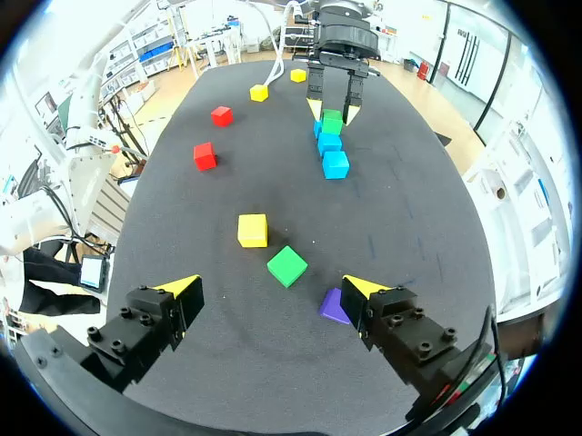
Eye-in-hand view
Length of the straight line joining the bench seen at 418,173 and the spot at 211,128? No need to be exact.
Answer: Approximately 41 cm.
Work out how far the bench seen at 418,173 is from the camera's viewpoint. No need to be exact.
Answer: Close to 28 cm.
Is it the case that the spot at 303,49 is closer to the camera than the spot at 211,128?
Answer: no
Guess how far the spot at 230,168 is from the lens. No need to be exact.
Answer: The camera is 29 cm from the spot at 230,168.
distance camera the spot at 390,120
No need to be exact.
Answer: Approximately 36 cm.
